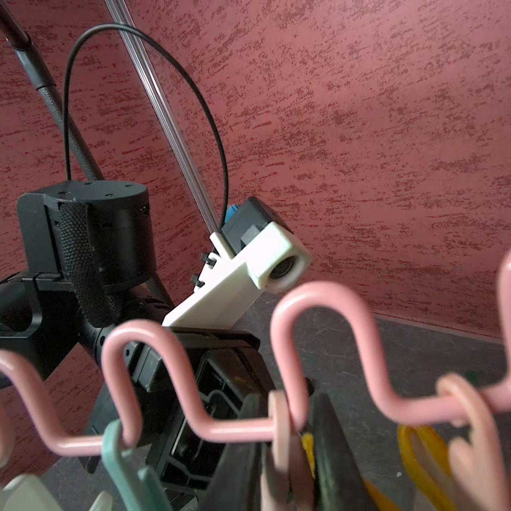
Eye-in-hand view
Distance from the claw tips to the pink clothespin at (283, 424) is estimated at 1.9 cm.
